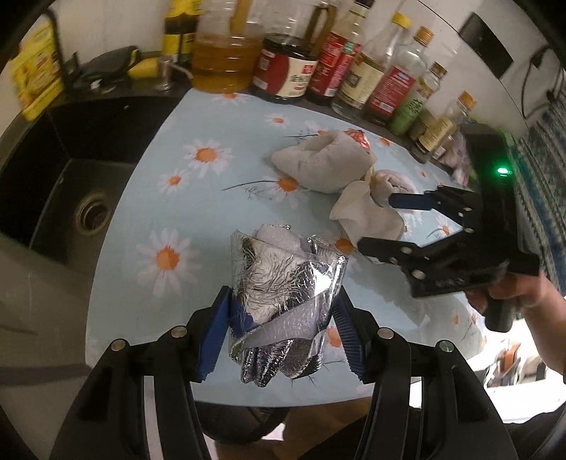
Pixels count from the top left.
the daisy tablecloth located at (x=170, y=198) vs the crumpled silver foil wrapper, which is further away the daisy tablecloth
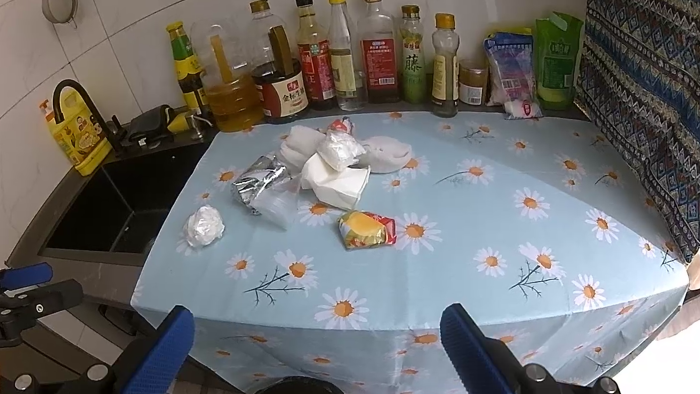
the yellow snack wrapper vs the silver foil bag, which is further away the silver foil bag
